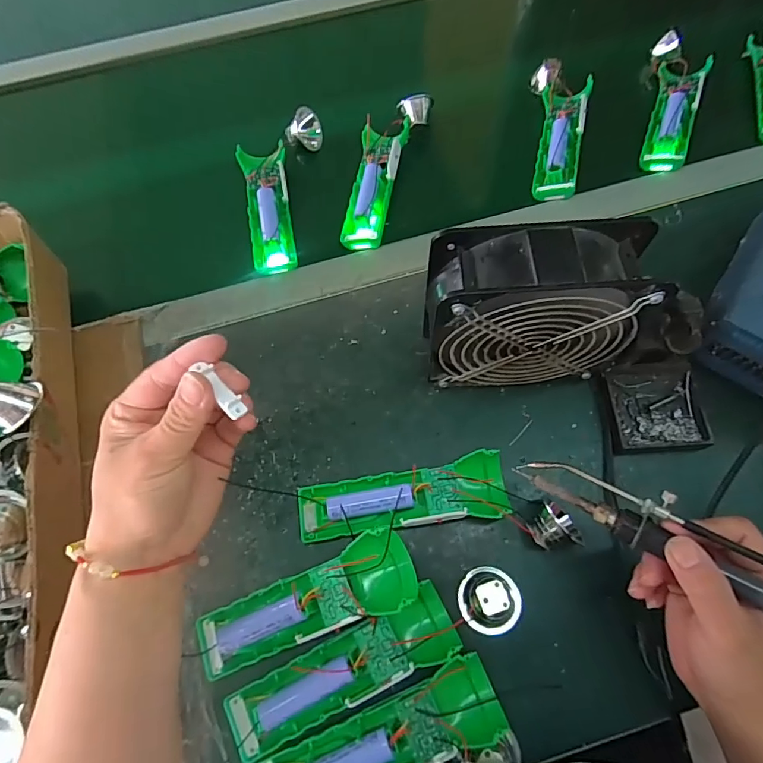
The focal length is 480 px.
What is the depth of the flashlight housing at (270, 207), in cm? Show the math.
Edges: (261, 156), (276, 273)
Actual size ≈ 12.3 cm
Size in the image = √((276 − 261)² + (273 − 156)²) = 118 px
Depth = focal length × actual size / size in the image = 480 × 12.3 / 118 = 50.0 cm
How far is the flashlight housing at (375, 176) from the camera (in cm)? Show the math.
Edges: (403, 118), (376, 248)
Actual size ≈ 13.7 cm
Size in the image = √((403 − 376)² + (248 − 118)²) = 133 px
Depth = focal length × actual size / size in the image = 480 × 13.7 / 133 = 49.4 cm
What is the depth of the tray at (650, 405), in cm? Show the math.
Edges: (614, 437), (707, 423)
Actual size ≈ 8.3 cm
Size in the image = √((707 − 614)² + (437 − 423)²) = 94 px
Depth = focal length × actual size / size in the image = 480 × 8.3 / 94 = 42.4 cm
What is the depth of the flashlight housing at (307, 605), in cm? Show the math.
Edges: (198, 640), (412, 560)
Actual size ≈ 15.6 cm
Size in the image = √((412 − 198)² + (640 − 560)²) = 228 px
Depth = focal length × actual size / size in the image = 480 × 15.6 / 228 = 32.8 cm
